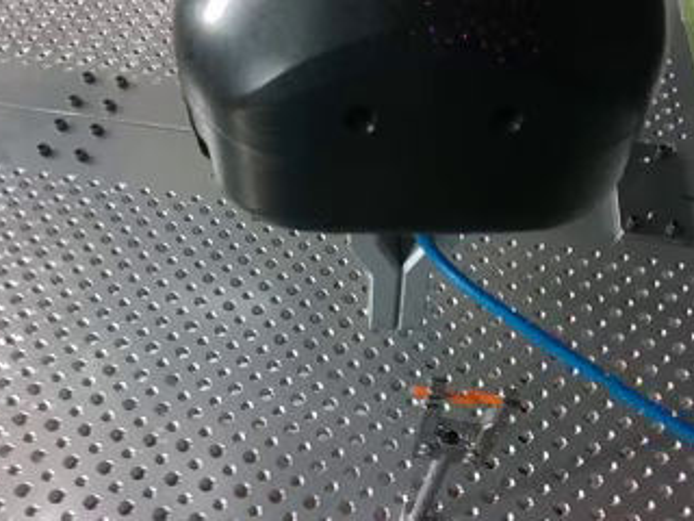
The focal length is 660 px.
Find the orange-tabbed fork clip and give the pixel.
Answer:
(456, 402)

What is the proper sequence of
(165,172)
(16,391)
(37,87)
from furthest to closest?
1. (37,87)
2. (165,172)
3. (16,391)

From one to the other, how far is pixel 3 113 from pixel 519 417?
1.542ft

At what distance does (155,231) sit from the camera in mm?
482

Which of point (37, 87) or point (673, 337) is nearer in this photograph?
point (673, 337)

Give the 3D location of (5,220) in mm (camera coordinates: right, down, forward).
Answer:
(-249, -29, 485)

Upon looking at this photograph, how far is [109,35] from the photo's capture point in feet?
2.021

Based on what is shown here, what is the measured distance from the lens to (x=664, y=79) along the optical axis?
603 millimetres

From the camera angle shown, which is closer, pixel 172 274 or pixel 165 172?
pixel 172 274

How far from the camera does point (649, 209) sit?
0.504m

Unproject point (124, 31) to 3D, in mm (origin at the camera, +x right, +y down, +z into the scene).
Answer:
(-206, -212, 621)

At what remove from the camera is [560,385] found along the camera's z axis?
42.0 cm

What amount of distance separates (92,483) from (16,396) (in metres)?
0.078

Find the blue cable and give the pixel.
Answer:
(575, 363)

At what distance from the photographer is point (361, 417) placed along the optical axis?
400 mm

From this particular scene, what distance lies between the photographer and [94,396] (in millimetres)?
405

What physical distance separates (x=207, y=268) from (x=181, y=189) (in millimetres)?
79

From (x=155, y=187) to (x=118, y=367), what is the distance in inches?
6.06

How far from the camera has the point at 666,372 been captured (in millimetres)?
425
